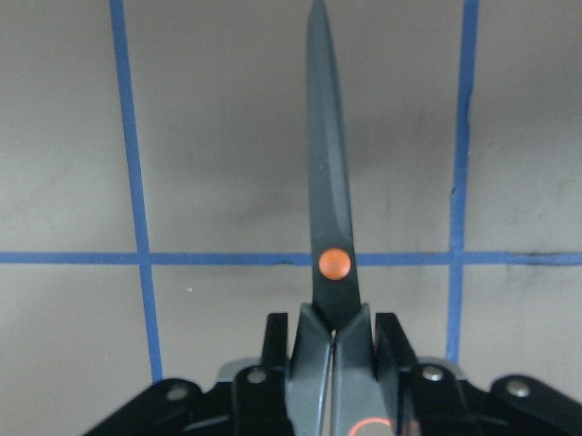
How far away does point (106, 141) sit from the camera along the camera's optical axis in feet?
1.077

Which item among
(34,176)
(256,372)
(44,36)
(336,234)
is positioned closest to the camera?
(256,372)

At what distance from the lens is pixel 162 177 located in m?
0.329

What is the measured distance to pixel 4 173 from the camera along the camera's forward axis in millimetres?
342

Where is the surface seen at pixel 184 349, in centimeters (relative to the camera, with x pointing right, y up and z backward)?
(-8.6, -10.6, -35.5)

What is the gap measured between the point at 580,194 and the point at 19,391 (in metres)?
0.475

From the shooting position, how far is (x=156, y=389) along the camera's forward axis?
0.109m

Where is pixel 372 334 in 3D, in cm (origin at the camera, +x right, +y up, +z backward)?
(2.7, -3.9, -14.8)

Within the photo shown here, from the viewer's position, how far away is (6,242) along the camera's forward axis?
1.162 ft

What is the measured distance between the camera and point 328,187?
0.148 metres

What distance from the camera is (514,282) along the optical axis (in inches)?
12.50

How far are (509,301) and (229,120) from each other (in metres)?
0.244

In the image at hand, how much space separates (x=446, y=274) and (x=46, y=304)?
0.317 metres

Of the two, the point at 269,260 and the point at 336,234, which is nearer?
the point at 336,234

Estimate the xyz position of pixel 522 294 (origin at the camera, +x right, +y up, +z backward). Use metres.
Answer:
(0.170, -0.056, -0.319)

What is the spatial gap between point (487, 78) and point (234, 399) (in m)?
0.275

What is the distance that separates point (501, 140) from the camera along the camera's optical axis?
30.0 cm

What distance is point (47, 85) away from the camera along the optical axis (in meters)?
0.324

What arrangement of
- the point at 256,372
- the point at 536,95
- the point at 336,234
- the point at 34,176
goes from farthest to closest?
1. the point at 34,176
2. the point at 536,95
3. the point at 336,234
4. the point at 256,372

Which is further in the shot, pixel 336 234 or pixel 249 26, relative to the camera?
pixel 249 26

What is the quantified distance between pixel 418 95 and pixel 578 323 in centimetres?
20.6

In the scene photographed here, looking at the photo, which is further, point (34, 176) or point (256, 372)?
point (34, 176)

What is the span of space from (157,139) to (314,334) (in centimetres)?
22.9
